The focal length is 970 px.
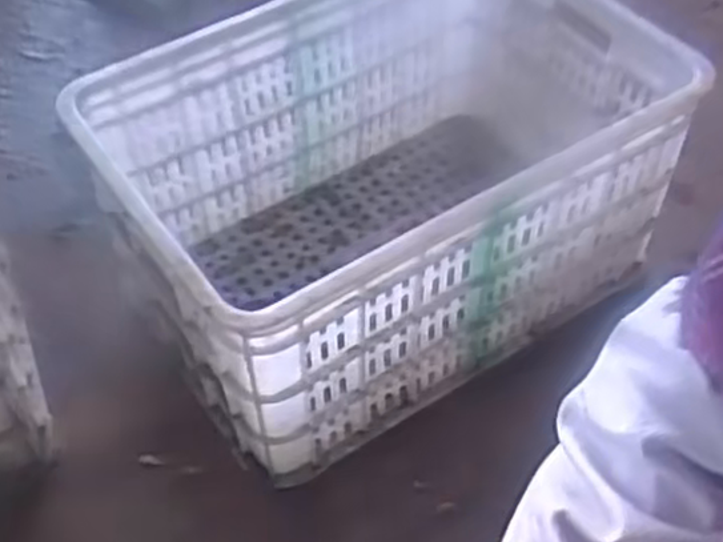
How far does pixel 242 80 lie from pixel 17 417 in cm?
40.7

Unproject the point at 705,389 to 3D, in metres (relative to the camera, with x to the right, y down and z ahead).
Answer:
(0.123, 0.042, 0.350)

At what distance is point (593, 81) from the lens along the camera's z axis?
104.8 centimetres

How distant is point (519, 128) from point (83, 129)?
0.53 metres

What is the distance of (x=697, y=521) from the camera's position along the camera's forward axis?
0.36m

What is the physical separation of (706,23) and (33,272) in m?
1.22

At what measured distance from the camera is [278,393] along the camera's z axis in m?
0.82

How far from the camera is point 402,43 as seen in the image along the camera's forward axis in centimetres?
109.2

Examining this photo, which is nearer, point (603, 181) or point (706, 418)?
point (706, 418)

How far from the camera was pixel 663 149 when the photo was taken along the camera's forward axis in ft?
3.04

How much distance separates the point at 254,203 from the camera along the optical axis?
110.7 centimetres

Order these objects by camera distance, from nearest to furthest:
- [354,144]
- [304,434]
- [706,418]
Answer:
[706,418] < [304,434] < [354,144]

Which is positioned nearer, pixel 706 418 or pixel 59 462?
pixel 706 418

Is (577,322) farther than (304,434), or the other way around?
(577,322)

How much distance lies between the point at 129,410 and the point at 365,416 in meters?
0.26

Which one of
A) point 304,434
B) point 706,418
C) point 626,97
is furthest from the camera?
point 626,97

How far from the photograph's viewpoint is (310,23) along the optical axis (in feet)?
3.27

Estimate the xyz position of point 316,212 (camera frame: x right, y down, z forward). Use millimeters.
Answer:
(-53, -68, 1128)

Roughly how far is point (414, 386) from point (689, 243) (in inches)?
14.37

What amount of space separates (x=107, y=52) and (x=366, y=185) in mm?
525

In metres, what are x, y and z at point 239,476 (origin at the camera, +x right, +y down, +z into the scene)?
(-0.121, 0.202, 0.947)

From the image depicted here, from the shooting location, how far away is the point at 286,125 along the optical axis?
3.517 ft

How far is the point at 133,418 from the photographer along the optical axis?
100.5 cm
